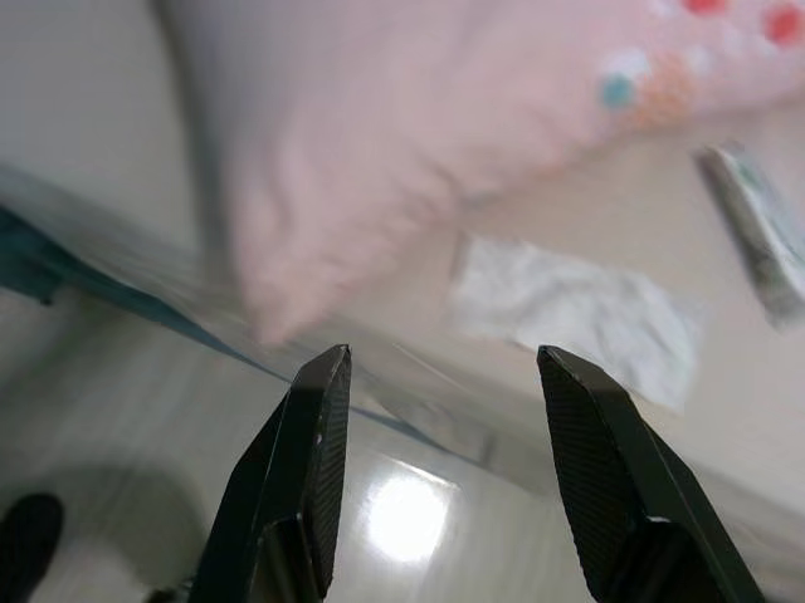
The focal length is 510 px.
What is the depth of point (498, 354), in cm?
38.8
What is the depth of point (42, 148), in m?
0.415
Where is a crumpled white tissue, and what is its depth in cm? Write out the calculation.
Pixel: (572, 313)
Edge pixels: (455, 267), (698, 357)
Size in the image = sqrt((698 - 455)^2 + (357 - 267)^2) = 259 px
Actual size ≈ 20.1 cm
Depth = focal length * actual size / size in the image = 510 * 20.1 / 259 = 39.6 cm
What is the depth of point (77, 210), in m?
0.423
